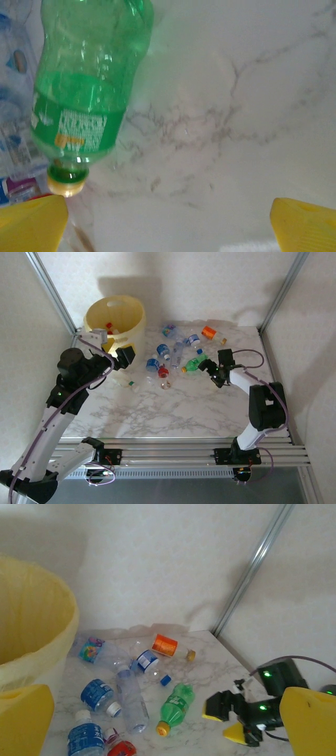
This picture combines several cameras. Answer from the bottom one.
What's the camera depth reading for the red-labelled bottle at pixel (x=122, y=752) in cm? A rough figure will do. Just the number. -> 42
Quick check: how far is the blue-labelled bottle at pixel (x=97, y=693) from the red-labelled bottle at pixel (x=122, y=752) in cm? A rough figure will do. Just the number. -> 14
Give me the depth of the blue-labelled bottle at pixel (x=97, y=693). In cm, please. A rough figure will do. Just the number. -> 50
